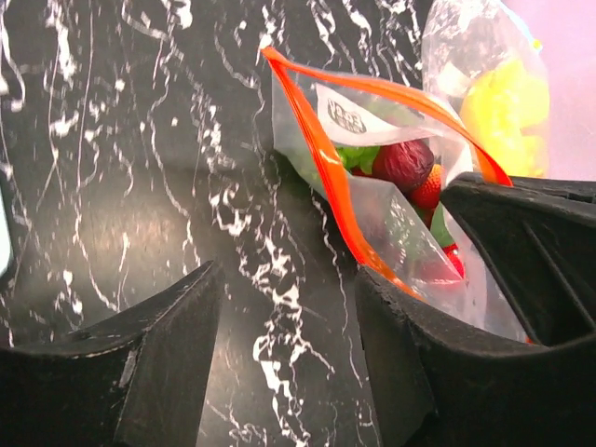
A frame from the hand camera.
- I'm checking: the spot at pixel <557, 211> further than 6.6 cm from the camera? Return a boolean.
- true
- Is the spot at pixel <345, 23> or is the spot at pixel <14, 417> the farther one from the camera?
- the spot at pixel <345, 23>
- what is distance of the spot at pixel <214, 395> to the camera
No need to be exact.
- 30 cm
- Which is at less depth: the spot at pixel <91, 331> or the spot at pixel <155, 196>?
- the spot at pixel <91, 331>
- If I'm looking through this camera, how far away is the spot at pixel <589, 241>? No need to be exact.
- 13 cm
- Estimate how far the spot at pixel <589, 241> lies from the spot at pixel <214, 395> in the physical scene. No need to be exact.
- 27 cm
